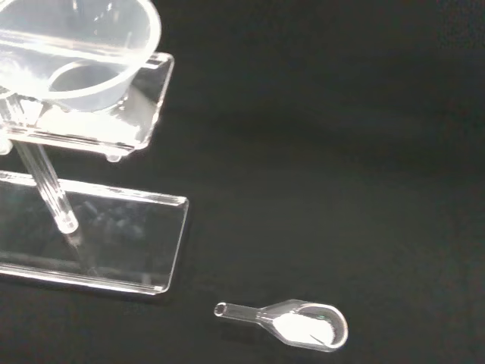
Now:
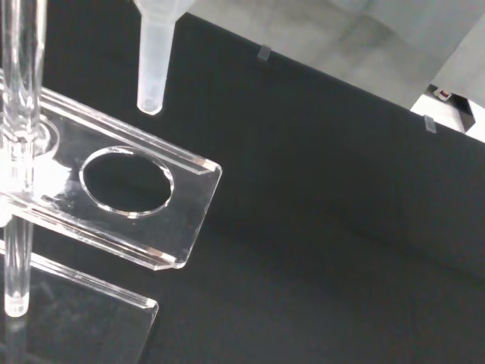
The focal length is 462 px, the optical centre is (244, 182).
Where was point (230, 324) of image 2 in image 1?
[257, 203]
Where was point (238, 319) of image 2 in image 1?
[264, 198]
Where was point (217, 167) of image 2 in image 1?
[168, 57]
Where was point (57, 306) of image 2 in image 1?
[102, 218]
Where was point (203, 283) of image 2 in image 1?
[226, 174]
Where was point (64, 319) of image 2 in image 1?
[109, 227]
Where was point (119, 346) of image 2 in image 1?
[160, 239]
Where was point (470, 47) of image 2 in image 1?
out of view
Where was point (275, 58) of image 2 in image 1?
out of view
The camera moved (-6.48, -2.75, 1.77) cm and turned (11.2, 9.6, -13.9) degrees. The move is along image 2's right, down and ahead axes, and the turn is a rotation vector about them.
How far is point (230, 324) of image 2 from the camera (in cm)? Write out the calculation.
In image 1: (257, 203)
Lens distortion: small
Corrected for the turn = (257, 203) rotated by (-11.2, -9.6, 13.9) degrees = (162, 289)
Disparity in x = 162 - 230 = -68 px
Pixels from centre = 162 - 244 = -82 px
Depth = (focal length * move right - pixels from centre * move ahead) / disparity = (462 * (-6.48) - (-82) * 1.77) / (-68) = (-2993.76 - (-145.14)) / (-68) = -2848.62 / (-68) = 41.9 cm
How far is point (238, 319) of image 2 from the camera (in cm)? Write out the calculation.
In image 1: (264, 198)
Lens distortion: small
Corrected for the turn = (264, 198) rotated by (-11.2, -9.6, 13.9) degrees = (170, 285)
Disparity in x = 170 - 238 = -68 px
Pixels from centre = 170 - 244 = -74 px
Depth = (focal length * move right - pixels from centre * move ahead) / disparity = (462 * (-6.48) - (-74) * 1.77) / (-68) = (-2993.76 - (-130.98)) / (-68) = -2862.78 / (-68) = 42.1 cm
